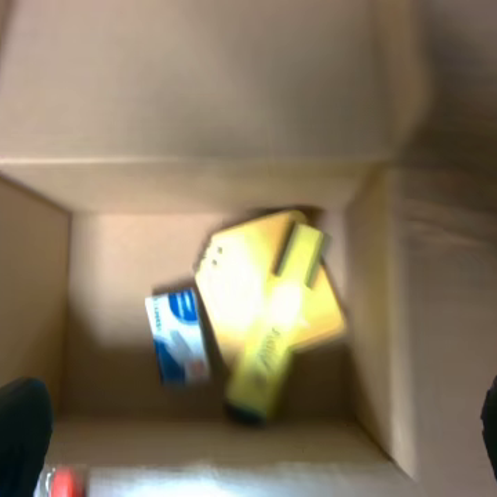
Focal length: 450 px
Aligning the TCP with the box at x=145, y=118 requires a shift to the left.
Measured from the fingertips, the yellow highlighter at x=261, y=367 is 0.162 m away.
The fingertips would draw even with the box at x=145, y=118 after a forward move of 0.145 m.
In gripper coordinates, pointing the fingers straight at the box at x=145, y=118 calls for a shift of 0.056 m left and 0.039 m up.
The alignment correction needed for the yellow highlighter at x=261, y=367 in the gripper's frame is 0.001 m left and 0.096 m down.
